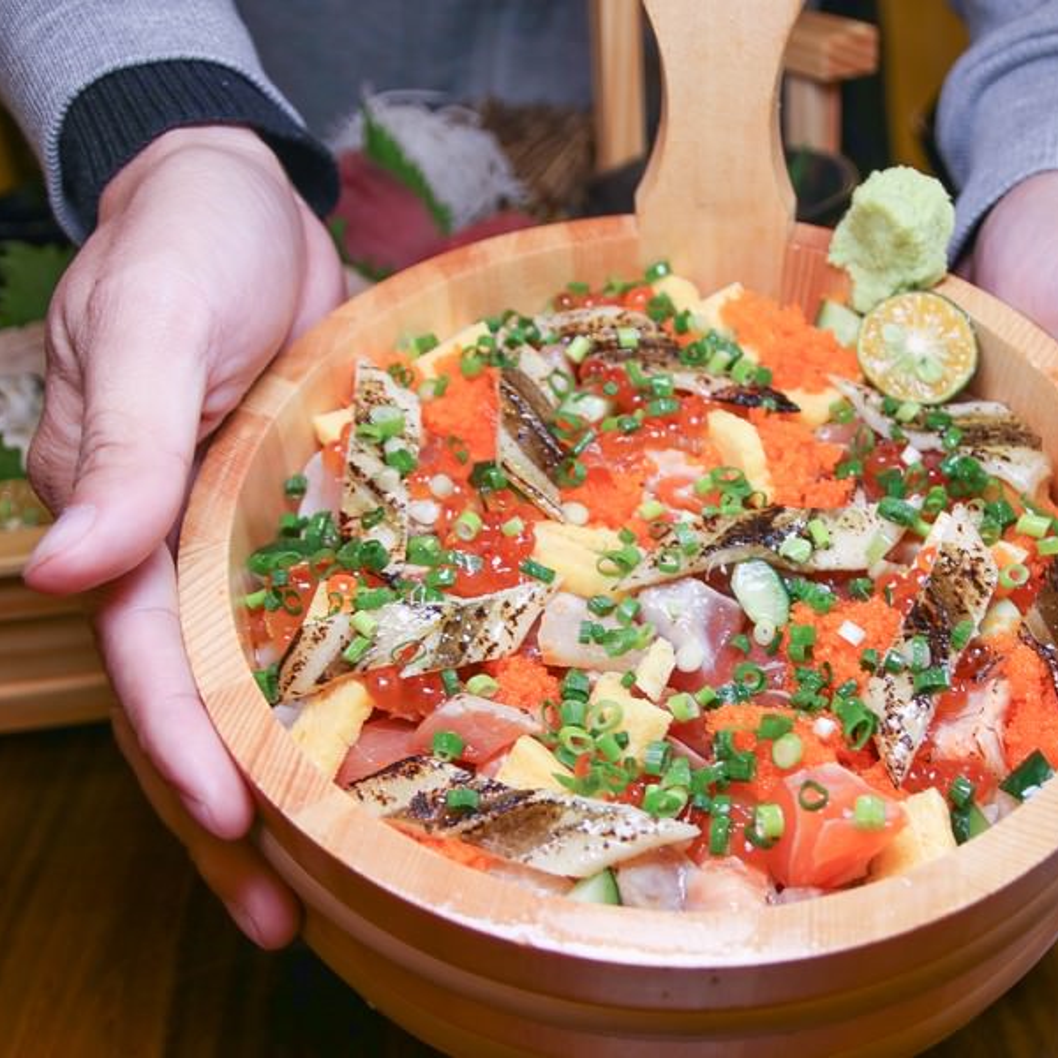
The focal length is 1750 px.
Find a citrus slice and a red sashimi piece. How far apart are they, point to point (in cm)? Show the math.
Citrus slice: pixel (917, 348), depth ≈ 48.2 cm
Red sashimi piece: pixel (827, 827), depth ≈ 36.2 cm
Offset in the image plane ≈ 11.8 cm
Depth offset = 48.2 - 36.2 = 12.0 cm
Distance = √(offset in the image plane² + depth offset²) = √(11.8² + 12.0²) = 16.8 cm
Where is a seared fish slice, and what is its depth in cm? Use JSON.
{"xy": [517, 817], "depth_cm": 36.6}
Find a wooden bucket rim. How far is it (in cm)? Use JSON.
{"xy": [679, 928], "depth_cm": 33.0}
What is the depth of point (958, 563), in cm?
42.4
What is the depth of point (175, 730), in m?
0.38
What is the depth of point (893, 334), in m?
0.48
